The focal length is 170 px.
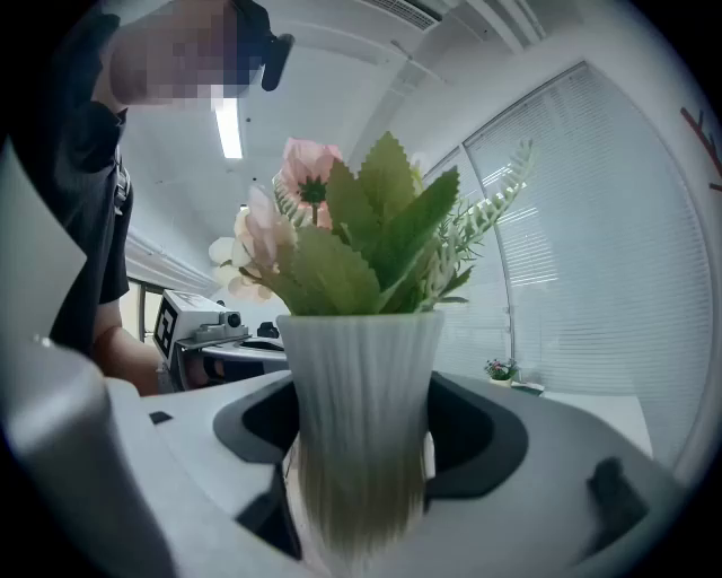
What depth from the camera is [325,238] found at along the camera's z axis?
74 mm

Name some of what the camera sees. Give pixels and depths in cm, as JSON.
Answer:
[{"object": "white ribbed vase", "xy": [361, 396], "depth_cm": 7.0}]

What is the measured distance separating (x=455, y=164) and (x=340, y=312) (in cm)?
154.0

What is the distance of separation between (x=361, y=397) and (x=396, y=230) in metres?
0.078

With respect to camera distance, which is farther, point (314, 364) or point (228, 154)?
point (228, 154)

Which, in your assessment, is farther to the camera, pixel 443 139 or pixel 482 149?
pixel 443 139

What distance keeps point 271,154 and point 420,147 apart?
203.7cm

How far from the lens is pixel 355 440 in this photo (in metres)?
0.071

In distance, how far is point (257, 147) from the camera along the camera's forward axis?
5.587ft

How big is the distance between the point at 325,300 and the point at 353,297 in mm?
14

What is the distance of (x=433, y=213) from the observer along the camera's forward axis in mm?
74

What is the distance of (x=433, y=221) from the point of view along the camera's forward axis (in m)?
0.074

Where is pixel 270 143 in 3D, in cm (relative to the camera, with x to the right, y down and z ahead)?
(-123.4, -193.8, 172.4)

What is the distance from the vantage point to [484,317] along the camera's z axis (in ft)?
2.971

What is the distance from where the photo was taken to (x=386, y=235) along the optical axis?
0.076 metres

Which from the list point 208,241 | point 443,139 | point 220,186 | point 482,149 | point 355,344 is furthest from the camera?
point 208,241

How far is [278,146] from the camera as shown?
1815mm

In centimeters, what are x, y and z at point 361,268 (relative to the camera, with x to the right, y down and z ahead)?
(0.0, -0.9, 7.5)
